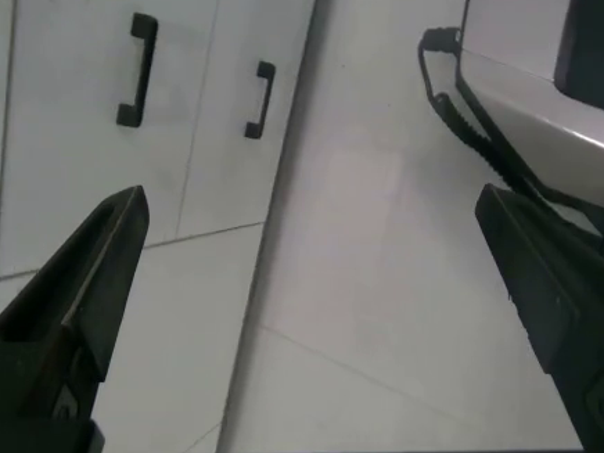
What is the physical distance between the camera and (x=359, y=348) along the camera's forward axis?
2.641ft

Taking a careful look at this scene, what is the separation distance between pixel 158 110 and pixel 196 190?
117 millimetres

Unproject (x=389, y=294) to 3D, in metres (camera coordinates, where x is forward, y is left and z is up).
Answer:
(0.777, -0.147, -0.116)

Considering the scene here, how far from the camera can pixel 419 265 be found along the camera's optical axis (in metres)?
0.75

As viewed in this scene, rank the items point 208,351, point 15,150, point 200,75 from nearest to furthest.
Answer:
point 15,150, point 200,75, point 208,351

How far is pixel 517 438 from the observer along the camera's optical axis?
2.343ft

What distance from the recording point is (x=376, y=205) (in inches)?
30.61

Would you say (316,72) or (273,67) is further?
(316,72)

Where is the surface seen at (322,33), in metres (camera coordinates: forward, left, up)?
(0.800, -0.034, 0.341)

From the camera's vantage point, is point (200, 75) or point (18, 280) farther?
point (200, 75)

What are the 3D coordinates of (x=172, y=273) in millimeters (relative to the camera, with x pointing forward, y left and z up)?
(549, 160, -58)

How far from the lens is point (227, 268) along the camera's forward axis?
2.161ft

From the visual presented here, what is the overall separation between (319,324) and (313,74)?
1.492 feet

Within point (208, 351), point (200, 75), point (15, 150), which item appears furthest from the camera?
point (208, 351)

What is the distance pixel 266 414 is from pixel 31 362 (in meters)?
0.90

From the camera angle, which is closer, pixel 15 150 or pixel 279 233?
pixel 15 150

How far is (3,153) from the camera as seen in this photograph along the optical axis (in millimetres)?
329

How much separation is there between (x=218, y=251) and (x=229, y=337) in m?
0.17

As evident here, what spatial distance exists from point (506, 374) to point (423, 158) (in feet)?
1.18

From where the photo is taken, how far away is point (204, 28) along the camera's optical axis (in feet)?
1.57

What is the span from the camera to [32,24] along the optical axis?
12.66 inches

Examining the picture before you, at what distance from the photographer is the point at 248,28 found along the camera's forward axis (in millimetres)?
544
